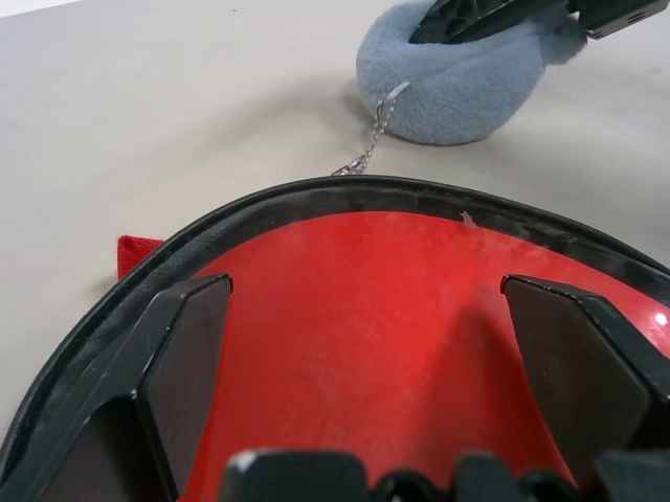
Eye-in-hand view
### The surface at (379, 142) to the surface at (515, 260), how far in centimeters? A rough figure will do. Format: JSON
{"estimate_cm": 9}

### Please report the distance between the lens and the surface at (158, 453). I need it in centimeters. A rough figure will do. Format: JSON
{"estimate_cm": 6}

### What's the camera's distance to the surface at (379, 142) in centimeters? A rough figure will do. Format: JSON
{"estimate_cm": 19}

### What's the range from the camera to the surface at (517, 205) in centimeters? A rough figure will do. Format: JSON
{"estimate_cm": 14}

